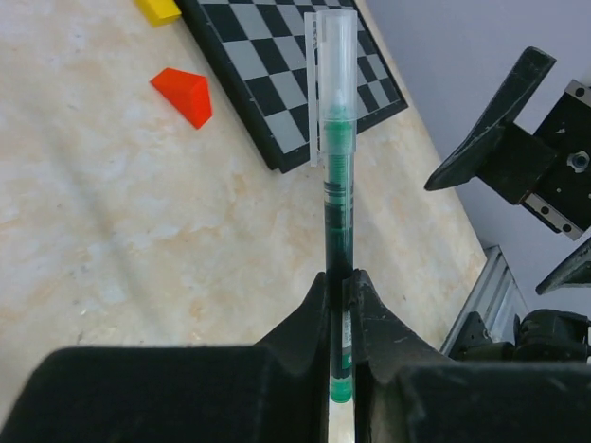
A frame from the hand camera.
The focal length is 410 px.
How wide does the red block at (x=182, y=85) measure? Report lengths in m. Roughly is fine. The real width of the red block at (x=182, y=85) is roughly 0.03 m.
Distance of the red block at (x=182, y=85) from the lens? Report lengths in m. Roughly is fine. The distance from the camera to the red block at (x=182, y=85) is 0.31 m.
